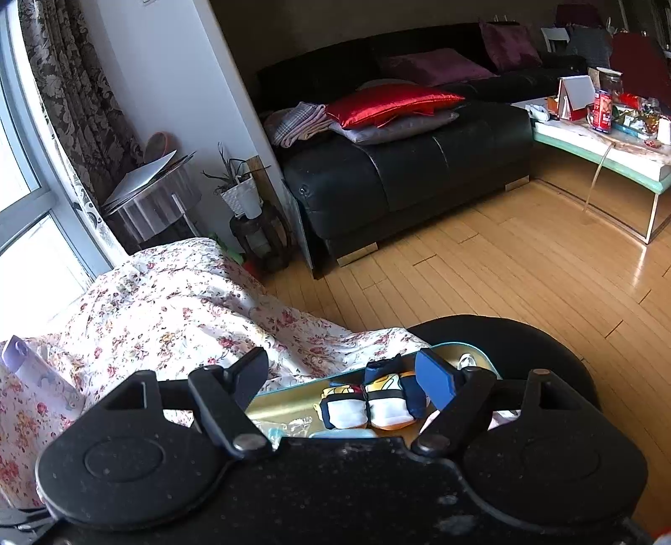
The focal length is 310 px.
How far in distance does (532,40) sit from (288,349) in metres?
3.290

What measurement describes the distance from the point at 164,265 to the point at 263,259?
55.6cm

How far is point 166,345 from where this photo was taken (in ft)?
1.392

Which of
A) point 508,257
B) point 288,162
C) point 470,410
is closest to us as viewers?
point 470,410

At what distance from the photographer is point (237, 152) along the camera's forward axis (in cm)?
108.8

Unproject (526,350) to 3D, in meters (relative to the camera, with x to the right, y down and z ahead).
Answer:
(0.236, 0.096, 0.347)

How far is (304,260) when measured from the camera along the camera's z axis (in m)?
1.222

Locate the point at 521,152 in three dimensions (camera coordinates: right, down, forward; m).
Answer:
(0.710, -0.495, 1.035)

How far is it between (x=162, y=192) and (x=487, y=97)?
5.654 feet

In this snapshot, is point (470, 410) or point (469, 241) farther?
point (469, 241)

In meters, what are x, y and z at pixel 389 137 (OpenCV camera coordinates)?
(0.143, -0.432, 0.901)

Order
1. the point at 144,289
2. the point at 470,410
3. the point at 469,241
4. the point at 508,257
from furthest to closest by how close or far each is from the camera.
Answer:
the point at 469,241 > the point at 508,257 > the point at 144,289 > the point at 470,410

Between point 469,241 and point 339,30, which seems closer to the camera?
point 469,241

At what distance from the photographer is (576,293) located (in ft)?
2.279

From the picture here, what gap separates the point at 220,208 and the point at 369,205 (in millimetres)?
579

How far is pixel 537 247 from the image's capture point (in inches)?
34.46

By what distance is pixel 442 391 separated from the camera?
0.096 meters

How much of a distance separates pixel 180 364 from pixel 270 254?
2.784 ft

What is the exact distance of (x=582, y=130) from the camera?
787mm

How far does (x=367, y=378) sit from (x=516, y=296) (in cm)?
68.4

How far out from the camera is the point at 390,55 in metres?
1.907

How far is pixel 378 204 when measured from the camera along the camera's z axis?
987 millimetres

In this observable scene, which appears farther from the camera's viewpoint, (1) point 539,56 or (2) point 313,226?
(1) point 539,56
